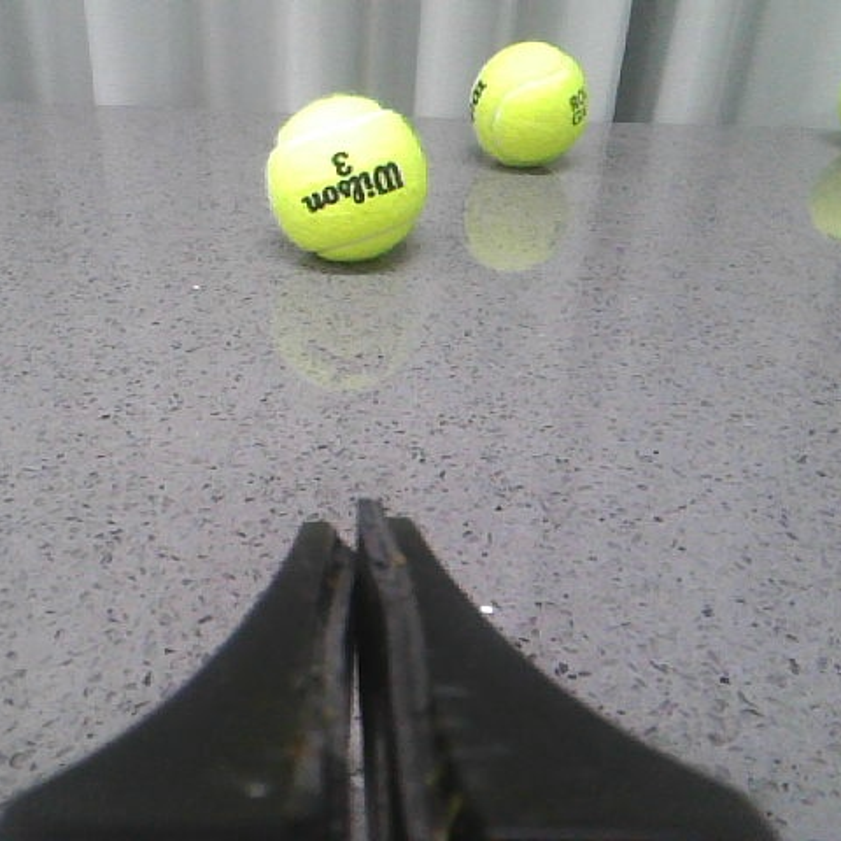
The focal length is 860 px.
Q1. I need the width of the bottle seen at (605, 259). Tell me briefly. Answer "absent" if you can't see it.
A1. absent

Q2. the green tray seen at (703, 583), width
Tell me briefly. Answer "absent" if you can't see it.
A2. absent

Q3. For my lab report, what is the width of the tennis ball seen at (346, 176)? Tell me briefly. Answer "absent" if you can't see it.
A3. From the image, the width of the tennis ball seen at (346, 176) is estimated at 6.6cm.

